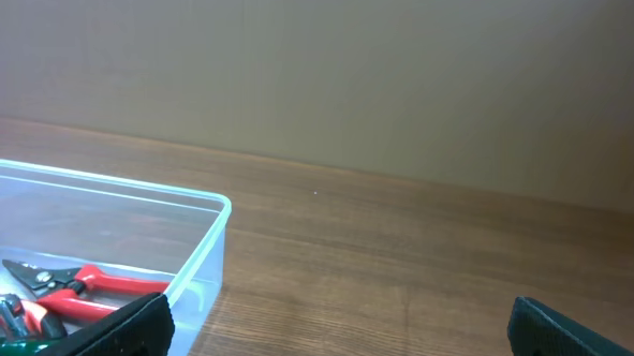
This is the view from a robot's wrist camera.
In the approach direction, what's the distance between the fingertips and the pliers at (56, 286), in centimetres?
16.7
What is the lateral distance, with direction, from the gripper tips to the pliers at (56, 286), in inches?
10.0 to the left
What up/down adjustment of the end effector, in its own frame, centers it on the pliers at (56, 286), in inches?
5.5 down
